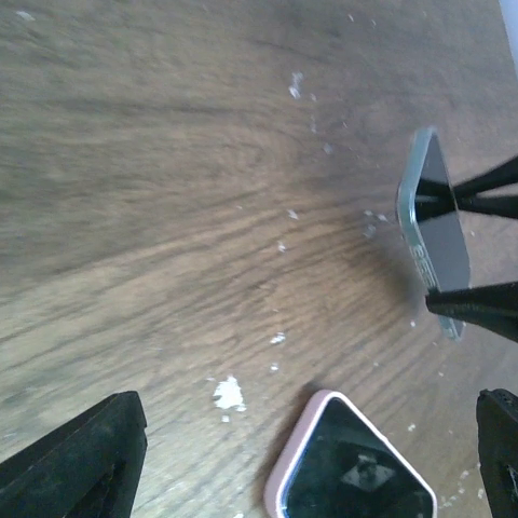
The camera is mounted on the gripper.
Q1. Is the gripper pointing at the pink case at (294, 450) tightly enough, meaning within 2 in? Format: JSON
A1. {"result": false}

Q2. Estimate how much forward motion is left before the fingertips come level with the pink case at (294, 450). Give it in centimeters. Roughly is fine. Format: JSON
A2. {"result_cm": 9}

